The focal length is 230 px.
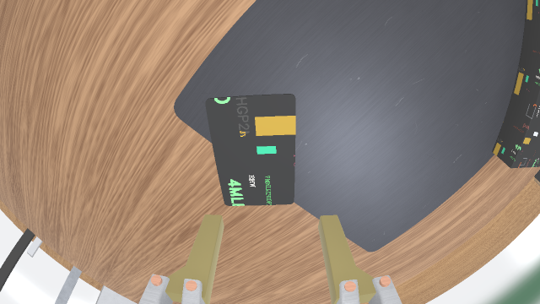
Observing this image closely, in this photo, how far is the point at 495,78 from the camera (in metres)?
0.115

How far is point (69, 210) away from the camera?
191mm

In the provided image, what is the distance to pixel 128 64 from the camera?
0.387 feet

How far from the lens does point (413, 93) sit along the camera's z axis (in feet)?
0.418

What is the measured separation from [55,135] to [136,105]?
106mm

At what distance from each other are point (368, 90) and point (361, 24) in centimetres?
4.0

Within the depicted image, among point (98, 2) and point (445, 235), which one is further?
point (445, 235)

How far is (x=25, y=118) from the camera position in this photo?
0.131 metres

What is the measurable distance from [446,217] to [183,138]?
0.270 m

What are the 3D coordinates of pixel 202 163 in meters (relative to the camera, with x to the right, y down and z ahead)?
(-0.047, 0.008, 0.155)

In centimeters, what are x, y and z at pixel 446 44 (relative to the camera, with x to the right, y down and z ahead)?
(11.7, -7.1, 10.8)

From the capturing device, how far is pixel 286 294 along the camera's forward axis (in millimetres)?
262

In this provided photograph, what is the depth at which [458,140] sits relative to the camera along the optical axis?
0.145 meters

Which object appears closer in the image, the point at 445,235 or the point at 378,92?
the point at 378,92

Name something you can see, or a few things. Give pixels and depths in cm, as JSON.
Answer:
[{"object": "card", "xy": [254, 148], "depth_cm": 14.8}]

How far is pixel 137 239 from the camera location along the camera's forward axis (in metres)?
0.206

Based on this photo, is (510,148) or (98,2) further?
(510,148)

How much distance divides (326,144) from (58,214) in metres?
0.325
